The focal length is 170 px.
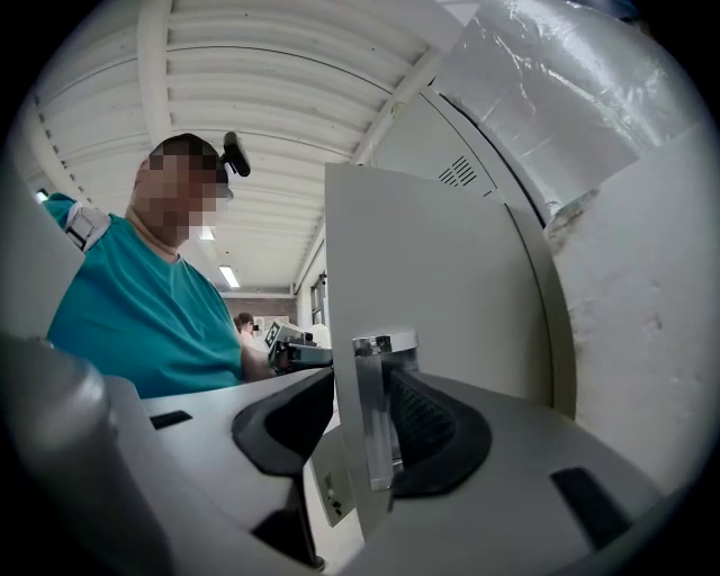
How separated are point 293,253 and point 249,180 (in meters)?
1.948

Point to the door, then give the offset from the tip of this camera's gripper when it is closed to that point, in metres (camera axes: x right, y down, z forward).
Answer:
(428, 270), offset (0.054, -0.065, 0.011)

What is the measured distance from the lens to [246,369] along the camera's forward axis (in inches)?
12.86

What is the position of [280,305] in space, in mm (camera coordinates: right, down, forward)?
(-2564, 571, 5007)

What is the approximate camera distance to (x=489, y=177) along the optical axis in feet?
0.676

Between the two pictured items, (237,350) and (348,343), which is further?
(237,350)

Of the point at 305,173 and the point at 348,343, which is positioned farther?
the point at 305,173

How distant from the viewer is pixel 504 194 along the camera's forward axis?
0.622 ft

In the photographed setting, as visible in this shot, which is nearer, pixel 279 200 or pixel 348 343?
pixel 348 343

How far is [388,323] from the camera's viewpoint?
0.352 ft

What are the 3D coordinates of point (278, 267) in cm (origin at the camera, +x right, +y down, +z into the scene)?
(-205.7, -49.1, 389.5)

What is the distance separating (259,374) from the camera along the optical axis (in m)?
0.323

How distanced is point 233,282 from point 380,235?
4.581 metres

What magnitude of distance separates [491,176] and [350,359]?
1.065 feet

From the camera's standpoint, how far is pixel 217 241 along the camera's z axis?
2434mm

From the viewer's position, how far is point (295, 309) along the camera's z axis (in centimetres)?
512.3

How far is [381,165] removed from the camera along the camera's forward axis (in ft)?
1.592

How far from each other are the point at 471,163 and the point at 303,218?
2586 millimetres
